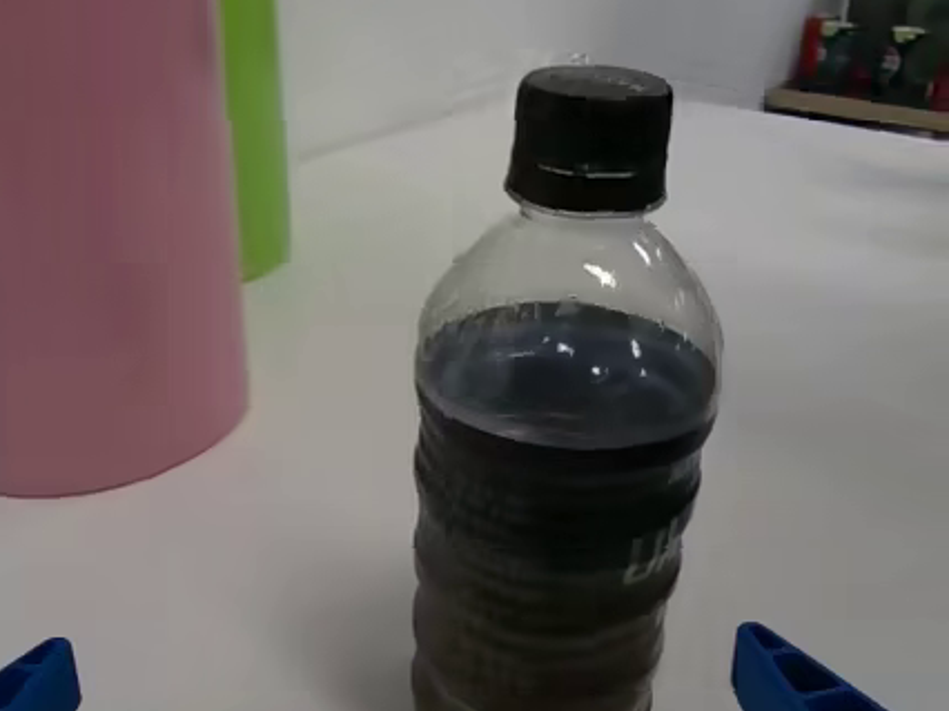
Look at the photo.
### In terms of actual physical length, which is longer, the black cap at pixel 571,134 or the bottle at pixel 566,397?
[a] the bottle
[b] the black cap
[a] the bottle

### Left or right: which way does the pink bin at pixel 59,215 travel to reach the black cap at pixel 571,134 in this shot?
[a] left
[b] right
[b] right

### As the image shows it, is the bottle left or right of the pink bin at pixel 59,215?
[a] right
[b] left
[a] right

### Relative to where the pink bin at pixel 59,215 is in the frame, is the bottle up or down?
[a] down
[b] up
[a] down

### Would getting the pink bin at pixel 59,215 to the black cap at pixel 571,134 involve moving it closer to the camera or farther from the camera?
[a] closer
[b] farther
[a] closer

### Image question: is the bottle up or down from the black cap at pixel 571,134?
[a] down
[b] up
[a] down

